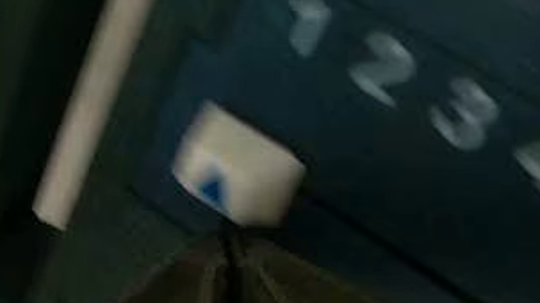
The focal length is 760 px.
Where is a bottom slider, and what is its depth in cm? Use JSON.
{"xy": [236, 164], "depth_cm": 13.3}
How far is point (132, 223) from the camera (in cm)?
16.0
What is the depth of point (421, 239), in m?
0.130
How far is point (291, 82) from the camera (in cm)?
13.4
